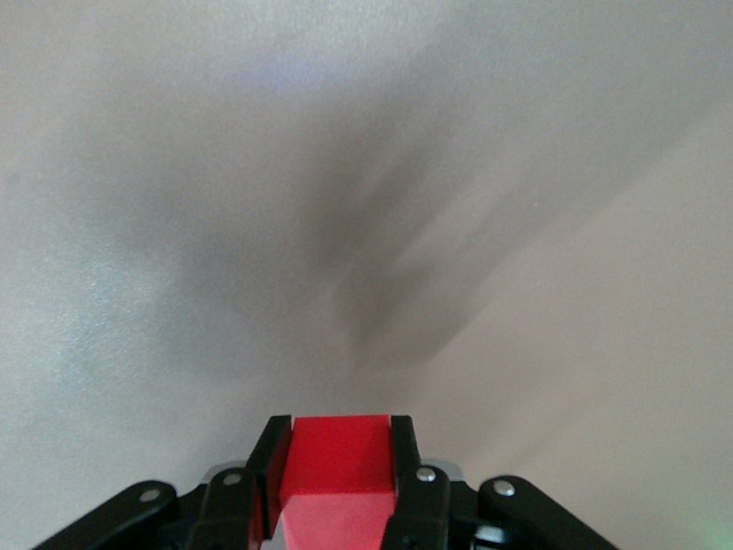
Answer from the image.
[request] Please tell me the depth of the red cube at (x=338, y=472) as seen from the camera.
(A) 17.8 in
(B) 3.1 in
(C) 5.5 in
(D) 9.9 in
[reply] C
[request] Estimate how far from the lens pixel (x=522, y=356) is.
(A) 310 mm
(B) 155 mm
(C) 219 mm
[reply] C
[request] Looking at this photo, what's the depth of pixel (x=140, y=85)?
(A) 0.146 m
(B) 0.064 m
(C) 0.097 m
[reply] A
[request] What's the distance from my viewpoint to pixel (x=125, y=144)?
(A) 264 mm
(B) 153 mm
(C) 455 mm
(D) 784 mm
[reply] B
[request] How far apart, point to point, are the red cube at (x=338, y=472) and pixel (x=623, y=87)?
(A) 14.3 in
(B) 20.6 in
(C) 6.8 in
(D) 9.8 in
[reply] C
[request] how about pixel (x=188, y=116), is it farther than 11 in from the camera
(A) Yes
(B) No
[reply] B
